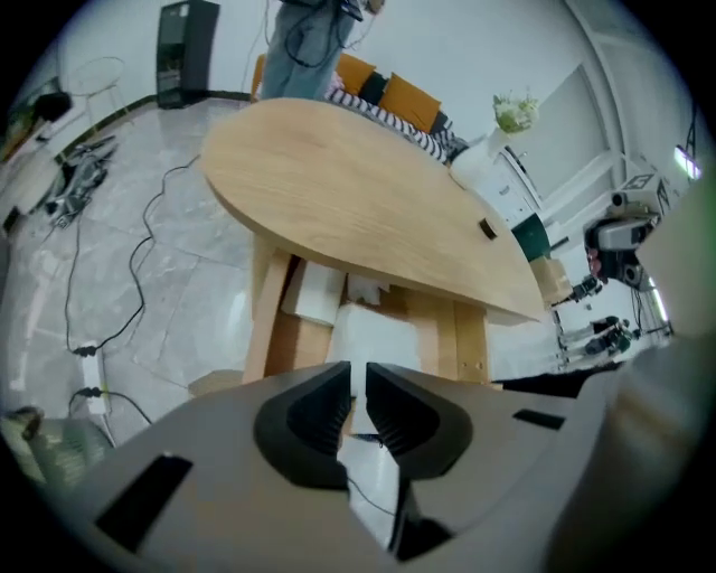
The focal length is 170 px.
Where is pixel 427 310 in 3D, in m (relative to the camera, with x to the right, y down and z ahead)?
(0.128, 0.049, 0.288)

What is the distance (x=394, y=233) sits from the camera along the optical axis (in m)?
0.166

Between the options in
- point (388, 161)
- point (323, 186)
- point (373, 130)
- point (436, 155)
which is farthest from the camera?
point (436, 155)

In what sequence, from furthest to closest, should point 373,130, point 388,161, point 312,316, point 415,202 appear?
1. point 373,130
2. point 388,161
3. point 415,202
4. point 312,316

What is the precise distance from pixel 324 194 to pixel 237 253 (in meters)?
0.528

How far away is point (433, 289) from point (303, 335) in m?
0.155

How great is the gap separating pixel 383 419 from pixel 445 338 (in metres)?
0.255

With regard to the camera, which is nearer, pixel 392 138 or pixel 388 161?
pixel 388 161

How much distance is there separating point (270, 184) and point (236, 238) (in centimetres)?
54.6

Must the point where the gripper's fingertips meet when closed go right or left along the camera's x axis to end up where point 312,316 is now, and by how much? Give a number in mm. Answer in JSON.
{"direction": "left", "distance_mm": 55}

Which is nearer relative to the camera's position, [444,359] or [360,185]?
[360,185]

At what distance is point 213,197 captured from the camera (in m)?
0.540

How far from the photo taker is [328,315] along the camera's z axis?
18.6 cm

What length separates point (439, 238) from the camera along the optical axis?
0.204 metres

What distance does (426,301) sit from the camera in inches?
11.57

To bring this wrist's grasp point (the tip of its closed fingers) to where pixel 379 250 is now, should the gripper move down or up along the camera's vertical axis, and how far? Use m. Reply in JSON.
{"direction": "up", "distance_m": 0.083}

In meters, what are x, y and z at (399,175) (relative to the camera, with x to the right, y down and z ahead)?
(0.071, -0.176, 0.244)

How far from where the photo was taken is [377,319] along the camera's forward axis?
0.593ft

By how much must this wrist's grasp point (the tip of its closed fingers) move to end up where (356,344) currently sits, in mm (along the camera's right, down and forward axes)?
(-8, 4, 45)

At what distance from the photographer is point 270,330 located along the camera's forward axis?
12.3 centimetres

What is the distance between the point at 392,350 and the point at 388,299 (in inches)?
4.09

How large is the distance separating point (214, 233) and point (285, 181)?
589 mm

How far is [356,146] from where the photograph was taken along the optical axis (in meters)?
0.229

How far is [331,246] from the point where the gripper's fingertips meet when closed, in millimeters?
87

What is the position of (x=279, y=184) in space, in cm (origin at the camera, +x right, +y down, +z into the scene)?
(-6.8, -8.8, 12.9)

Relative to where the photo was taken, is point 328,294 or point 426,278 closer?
point 426,278

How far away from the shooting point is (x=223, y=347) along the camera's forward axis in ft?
1.272
